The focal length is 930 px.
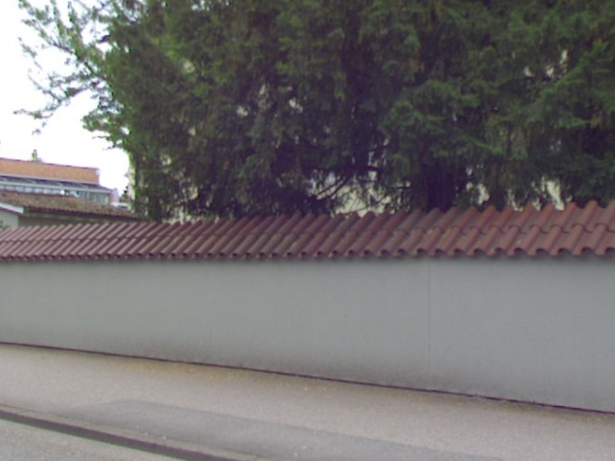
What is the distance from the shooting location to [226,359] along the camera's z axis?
11092 millimetres

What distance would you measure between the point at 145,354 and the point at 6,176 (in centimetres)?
6320

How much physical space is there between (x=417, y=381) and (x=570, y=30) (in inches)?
148

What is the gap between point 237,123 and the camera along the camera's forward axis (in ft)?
37.0

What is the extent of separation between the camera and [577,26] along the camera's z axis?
9.39 m

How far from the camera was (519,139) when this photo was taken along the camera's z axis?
9.27 meters

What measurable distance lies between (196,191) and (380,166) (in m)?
2.72

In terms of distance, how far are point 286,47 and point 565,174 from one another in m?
3.68

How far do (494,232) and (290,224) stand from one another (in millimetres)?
4322

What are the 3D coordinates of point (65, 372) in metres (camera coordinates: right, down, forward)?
(-3.04, 1.73, 11.69)

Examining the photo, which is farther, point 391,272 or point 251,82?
point 251,82

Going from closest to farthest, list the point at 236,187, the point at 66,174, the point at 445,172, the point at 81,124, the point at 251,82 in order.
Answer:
the point at 445,172, the point at 251,82, the point at 236,187, the point at 81,124, the point at 66,174

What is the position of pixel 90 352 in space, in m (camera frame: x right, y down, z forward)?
(-3.00, 1.64, 12.87)

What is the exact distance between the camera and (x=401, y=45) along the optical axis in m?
9.25

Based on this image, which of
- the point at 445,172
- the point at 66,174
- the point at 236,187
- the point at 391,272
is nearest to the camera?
the point at 391,272

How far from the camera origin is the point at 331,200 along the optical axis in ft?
43.7

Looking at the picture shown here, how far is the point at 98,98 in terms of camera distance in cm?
2271

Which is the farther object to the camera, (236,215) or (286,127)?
(236,215)

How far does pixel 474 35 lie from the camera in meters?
9.89

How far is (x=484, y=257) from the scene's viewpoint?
8881mm

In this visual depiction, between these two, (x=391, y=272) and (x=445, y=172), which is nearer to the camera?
(x=391, y=272)

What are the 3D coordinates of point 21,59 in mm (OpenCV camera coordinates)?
(-6825, -3980, 22207)

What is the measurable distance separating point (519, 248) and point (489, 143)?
154 centimetres
